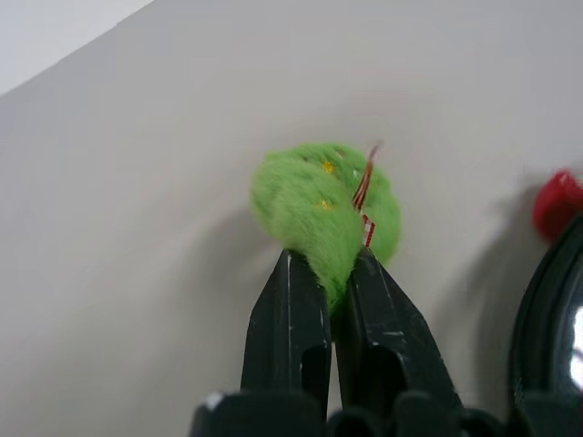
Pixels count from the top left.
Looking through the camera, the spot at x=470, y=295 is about 5 in away.
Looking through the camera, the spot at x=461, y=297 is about 5 in away.
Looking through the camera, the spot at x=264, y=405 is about 2 in away.
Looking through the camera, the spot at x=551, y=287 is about 5 in away.
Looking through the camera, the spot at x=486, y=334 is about 5 in away.
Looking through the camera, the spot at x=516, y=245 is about 5 in away.
